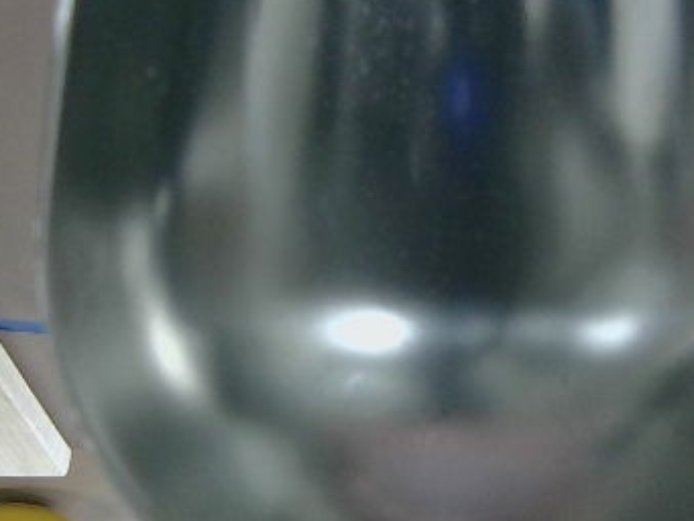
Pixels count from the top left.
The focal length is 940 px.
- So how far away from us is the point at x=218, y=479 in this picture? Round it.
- Around 8cm
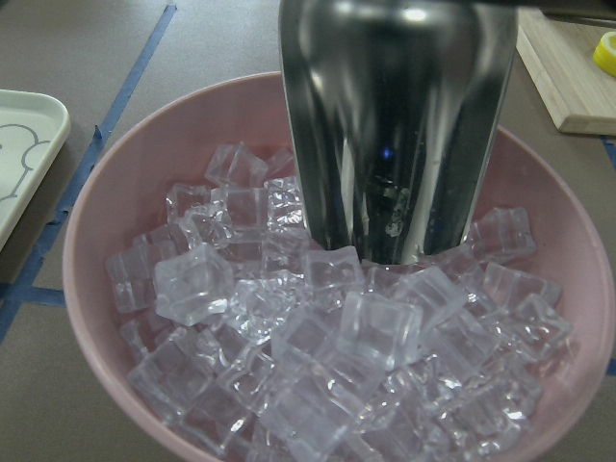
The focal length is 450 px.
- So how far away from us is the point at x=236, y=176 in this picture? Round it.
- Around 23cm
